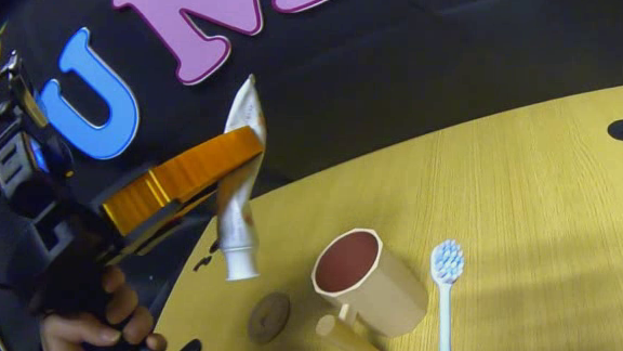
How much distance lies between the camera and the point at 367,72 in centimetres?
50.2

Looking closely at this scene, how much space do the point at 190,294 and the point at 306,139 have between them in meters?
0.450

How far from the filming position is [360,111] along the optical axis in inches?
22.21

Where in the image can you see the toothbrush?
(445, 327)

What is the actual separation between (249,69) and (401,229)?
0.365 m

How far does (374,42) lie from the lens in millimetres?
462

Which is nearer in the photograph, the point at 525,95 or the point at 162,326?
the point at 525,95

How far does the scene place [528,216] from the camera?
0.315m

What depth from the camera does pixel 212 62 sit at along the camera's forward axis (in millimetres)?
529

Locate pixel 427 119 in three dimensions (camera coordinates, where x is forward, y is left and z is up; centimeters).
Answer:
(54.9, -18.4, 10.8)

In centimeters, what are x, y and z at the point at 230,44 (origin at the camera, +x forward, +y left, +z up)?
(50.1, 14.2, 22.8)

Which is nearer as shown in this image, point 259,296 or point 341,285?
point 341,285

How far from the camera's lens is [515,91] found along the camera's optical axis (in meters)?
0.461

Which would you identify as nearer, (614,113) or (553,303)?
(553,303)

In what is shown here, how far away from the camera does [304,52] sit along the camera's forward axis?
19.51 inches

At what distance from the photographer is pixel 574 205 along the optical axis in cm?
28.3

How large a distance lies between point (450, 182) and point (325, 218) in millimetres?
225

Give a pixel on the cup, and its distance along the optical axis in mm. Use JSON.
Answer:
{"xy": [369, 278], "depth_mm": 270}

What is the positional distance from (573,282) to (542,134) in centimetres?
27.5
